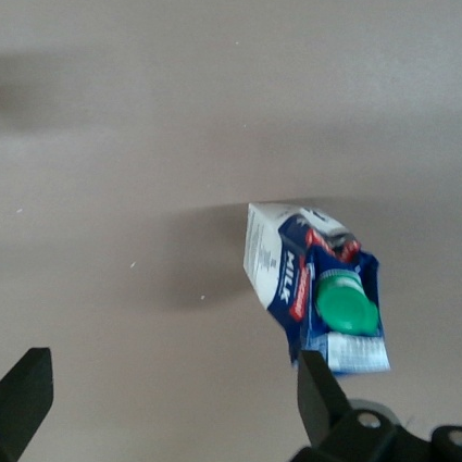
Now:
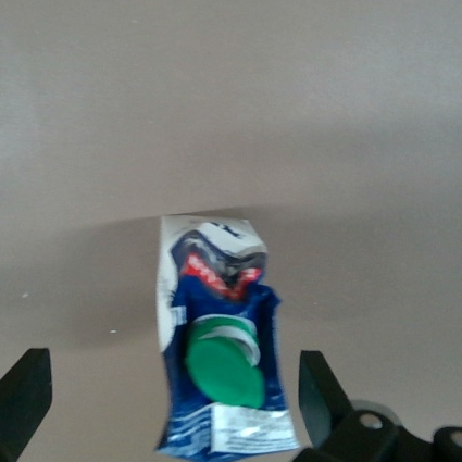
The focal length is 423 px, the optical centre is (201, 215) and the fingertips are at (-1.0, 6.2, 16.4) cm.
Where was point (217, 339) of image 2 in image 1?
[341, 285]
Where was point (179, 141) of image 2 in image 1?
[268, 141]
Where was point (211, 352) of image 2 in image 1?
[337, 295]
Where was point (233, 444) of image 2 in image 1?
[343, 361]
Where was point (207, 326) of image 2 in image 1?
[333, 276]
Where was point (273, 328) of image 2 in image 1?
[376, 283]
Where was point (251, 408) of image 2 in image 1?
[360, 336]
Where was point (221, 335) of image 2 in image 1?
[343, 283]
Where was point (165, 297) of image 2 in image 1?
[267, 265]
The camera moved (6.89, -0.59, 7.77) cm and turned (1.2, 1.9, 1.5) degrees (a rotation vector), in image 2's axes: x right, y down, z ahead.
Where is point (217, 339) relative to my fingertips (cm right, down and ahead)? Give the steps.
Same point in image 1: (341, 285)
Lens distortion: small
Corrected for the turn = (341, 285) rotated by (-1.2, -1.9, -1.5) degrees = (328, 290)
Disparity in x = 328 − 217 = 111 px
Pixels from centre = 328 − 201 = 127 px
Depth = (focal length × move right − pixels from centre × move ahead) ÷ disparity = (423 × 6.89 − 127 × 7.77) ÷ 111 = (2914.47 − 986.79) ÷ 111 = 1927.68 ÷ 111 = 17.4 cm
Right of the camera = (x − centre x) × depth ÷ focal length = (217 − 201) × 17.4 ÷ 423 = 0.7 cm
Down from the camera = (y − centre y) × depth ÷ focal length = (339 − 215) × 17.4 ÷ 423 = 5.1 cm
Offset = (right, down, depth) − fingertips = (0.7, 5.1, 17.4) − (-1.0, 6.2, 16.4) = (1.7, -1.1, 1.0) cm
Would closing now pinch that exact spot? maybe
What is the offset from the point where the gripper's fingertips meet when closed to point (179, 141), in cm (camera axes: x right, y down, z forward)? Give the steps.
Same point in image 1: (268, 141)
Lens distortion: small
Corrected for the turn = (268, 141) rotated by (-1.2, -1.9, -1.5) degrees = (252, 149)
Disparity in x = 252 − 179 = 73 px
Pixels from centre = 252 − 201 = 51 px
Depth = (focal length × move right − pixels from centre × move ahead) ÷ disparity = (423 × 6.89 − 51 × 7.77) ÷ 73 = (2914.47 − 396.27) ÷ 73 = 2518.2 ÷ 73 = 34.5 cm
Right of the camera = (x − centre x) × depth ÷ focal length = (179 − 201) × 34.5 ÷ 423 = -1.8 cm
Down from the camera = (y − centre y) × depth ÷ focal length = (141 − 215) × 34.5 ÷ 423 = -6.0 cm
Offset = (right, down, depth) − fingertips = (-1.8, -6.0, 34.5) − (-1.0, 6.2, 16.4) = (-0.8, -12.2, 18.1) cm
Would closing now pinch that exact spot? no
